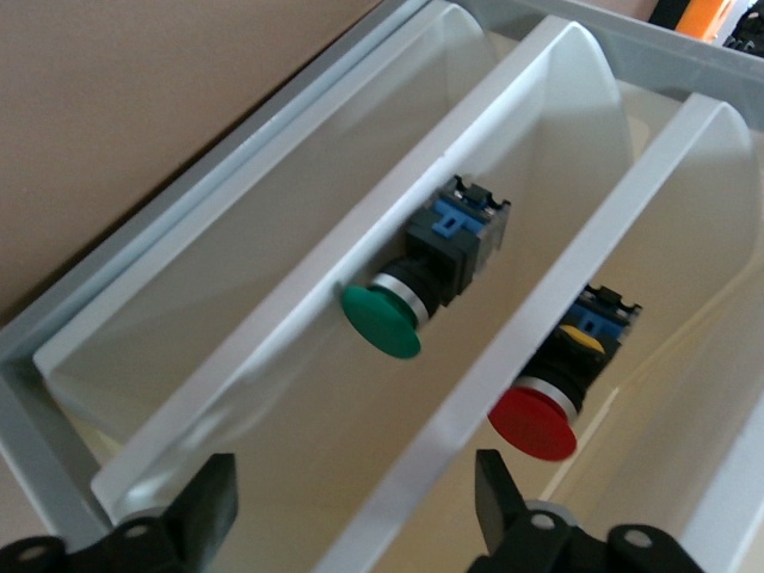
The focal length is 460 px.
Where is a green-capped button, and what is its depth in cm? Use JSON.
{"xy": [383, 319], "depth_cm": 17.4}
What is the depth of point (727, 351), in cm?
19.2
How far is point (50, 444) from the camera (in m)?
0.16
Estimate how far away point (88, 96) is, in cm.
15.9
